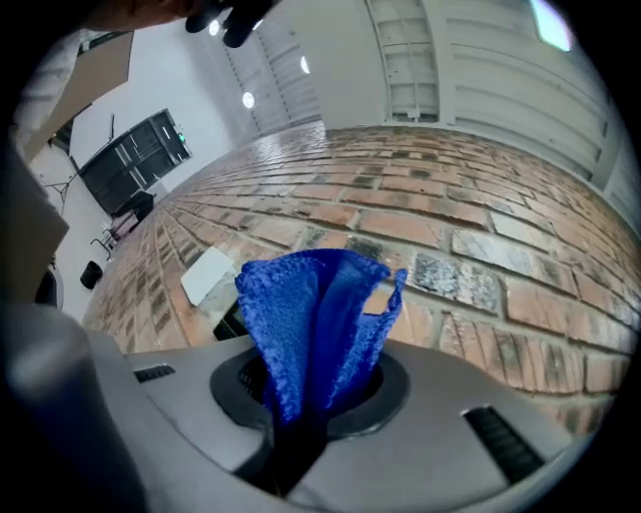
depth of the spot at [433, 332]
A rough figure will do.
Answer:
Roughly 0.10 m.
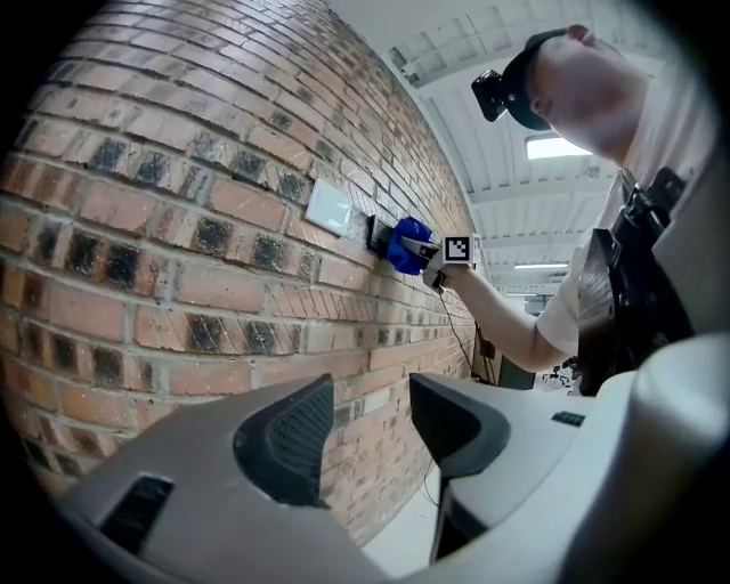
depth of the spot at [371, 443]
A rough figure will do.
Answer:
Roughly 0.40 m.
